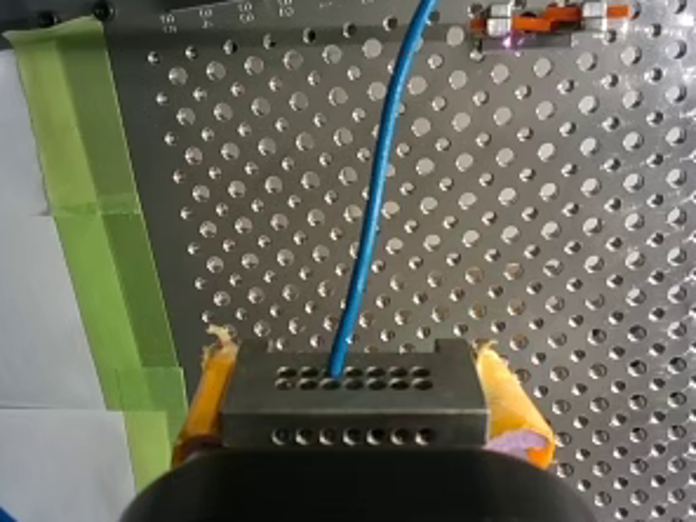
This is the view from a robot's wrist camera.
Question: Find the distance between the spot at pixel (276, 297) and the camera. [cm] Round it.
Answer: ~39 cm

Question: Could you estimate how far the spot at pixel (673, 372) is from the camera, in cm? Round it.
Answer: ~38 cm

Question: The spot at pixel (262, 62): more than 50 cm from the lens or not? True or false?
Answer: false

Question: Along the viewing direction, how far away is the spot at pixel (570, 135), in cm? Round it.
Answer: ~35 cm

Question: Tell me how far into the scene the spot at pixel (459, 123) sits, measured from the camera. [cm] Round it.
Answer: ~36 cm

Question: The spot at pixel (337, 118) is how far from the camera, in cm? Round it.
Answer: ~36 cm

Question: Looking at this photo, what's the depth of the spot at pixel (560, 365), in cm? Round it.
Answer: ~38 cm

